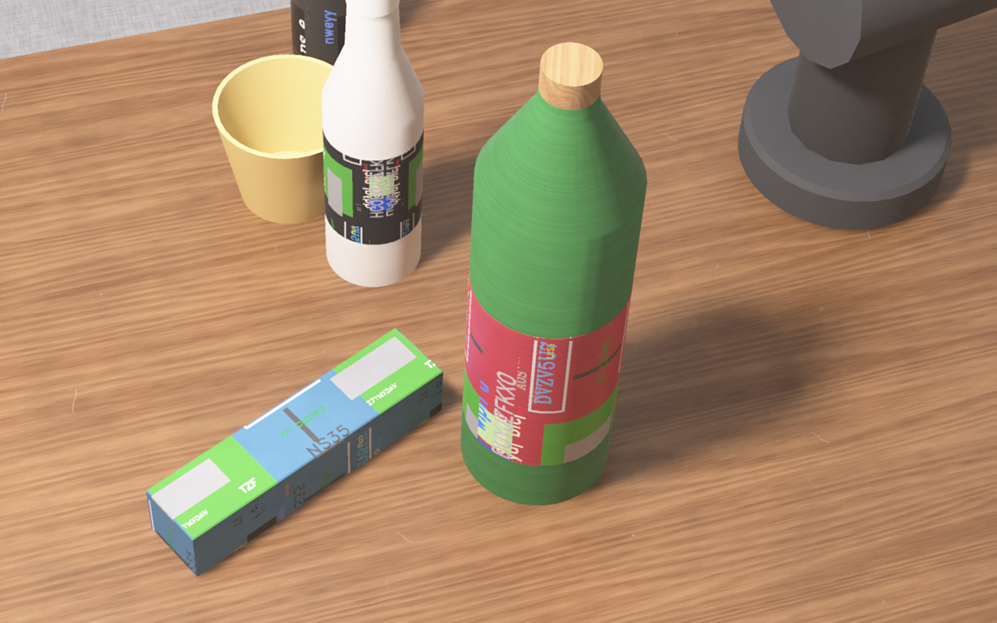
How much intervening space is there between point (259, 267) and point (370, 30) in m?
0.215

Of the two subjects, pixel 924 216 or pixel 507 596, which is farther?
pixel 924 216

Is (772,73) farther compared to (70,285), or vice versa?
(772,73)

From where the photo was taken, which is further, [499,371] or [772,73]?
[772,73]

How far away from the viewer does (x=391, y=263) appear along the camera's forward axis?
1.310 metres

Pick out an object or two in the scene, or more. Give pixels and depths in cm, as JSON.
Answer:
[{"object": "box", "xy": [294, 451], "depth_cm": 119.3}, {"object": "cup", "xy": [276, 124], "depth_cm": 137.3}]

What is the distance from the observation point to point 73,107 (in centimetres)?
141.0

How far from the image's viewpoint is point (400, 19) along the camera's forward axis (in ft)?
4.853

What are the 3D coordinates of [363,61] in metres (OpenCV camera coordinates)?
(-0.076, -0.141, 1.193)

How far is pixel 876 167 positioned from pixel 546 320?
0.358 metres

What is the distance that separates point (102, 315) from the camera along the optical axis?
1300 mm

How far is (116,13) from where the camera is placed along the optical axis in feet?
8.223

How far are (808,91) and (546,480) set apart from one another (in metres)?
0.320

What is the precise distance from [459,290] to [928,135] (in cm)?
32.7

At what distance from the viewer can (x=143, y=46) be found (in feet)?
4.759

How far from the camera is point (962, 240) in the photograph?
4.495 feet

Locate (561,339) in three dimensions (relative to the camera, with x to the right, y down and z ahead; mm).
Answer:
(33, 14, 1105)

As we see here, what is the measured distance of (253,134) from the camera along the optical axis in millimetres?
1367
